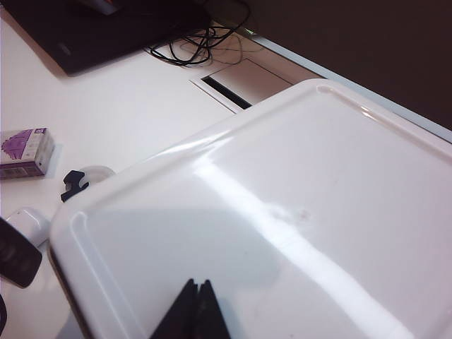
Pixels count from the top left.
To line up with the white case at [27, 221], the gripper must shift left.
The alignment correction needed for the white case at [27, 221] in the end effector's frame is 0.18 meters to the left and 0.11 meters down.
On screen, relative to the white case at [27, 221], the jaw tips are lower.
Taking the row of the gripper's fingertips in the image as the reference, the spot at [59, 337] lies below it.
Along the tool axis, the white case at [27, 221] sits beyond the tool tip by 0.16 meters.
